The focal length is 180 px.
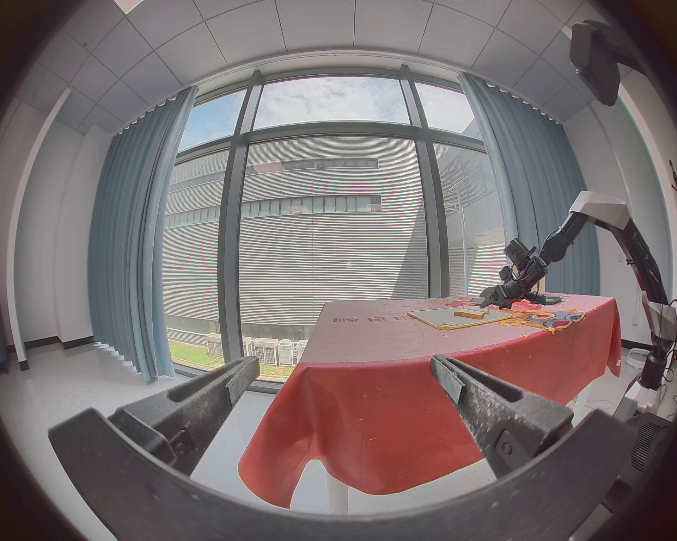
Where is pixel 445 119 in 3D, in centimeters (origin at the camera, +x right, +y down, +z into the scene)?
(96.4, -135.2, 121.0)

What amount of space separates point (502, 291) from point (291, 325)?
1227mm

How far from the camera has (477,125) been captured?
3.640 feet

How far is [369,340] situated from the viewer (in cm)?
32.8

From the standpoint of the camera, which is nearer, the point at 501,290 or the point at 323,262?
the point at 501,290

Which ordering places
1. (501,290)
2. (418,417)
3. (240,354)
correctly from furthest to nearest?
(240,354), (501,290), (418,417)

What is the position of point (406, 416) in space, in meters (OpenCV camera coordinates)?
(0.098, 0.213, 0.213)

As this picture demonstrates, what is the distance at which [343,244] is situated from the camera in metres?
1.263

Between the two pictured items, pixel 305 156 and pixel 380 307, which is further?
pixel 305 156

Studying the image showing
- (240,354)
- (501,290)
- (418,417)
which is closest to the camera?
(418,417)

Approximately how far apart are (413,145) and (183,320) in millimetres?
2417

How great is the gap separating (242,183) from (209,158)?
1.462ft

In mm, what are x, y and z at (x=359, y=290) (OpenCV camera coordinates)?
(145, 140, 1260)

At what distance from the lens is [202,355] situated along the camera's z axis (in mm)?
1244

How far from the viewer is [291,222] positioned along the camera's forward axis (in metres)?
1.266

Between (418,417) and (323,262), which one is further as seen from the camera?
(323,262)

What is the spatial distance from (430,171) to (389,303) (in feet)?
3.327

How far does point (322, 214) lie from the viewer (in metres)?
1.263

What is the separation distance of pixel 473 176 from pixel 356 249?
1.204 meters

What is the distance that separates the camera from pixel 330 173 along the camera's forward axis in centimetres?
125.9

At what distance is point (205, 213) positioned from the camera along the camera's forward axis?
4.041 ft

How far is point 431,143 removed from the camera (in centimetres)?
112.2

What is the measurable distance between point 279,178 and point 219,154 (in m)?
0.609
